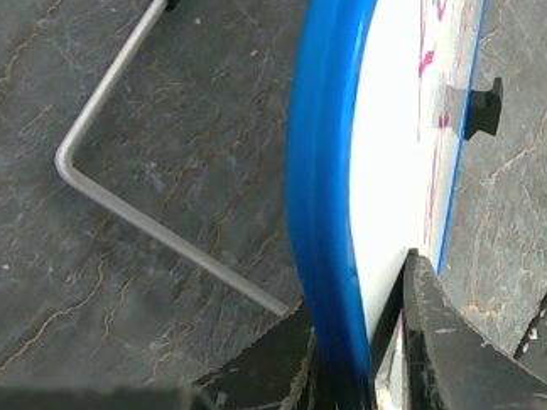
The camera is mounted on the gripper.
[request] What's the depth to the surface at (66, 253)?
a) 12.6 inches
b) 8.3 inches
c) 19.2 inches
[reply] b)
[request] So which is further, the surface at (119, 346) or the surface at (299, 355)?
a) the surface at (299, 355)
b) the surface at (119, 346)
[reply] b)
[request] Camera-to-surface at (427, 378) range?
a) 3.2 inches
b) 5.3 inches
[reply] a)
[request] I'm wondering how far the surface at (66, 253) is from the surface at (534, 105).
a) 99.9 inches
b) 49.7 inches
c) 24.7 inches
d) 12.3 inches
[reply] d)
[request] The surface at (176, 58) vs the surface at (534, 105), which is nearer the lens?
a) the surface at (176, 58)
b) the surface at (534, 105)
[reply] a)
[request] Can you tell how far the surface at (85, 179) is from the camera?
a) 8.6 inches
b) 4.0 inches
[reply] a)
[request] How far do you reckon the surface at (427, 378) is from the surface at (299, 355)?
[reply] 0.7 inches
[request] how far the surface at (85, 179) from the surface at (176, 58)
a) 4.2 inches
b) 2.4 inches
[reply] b)
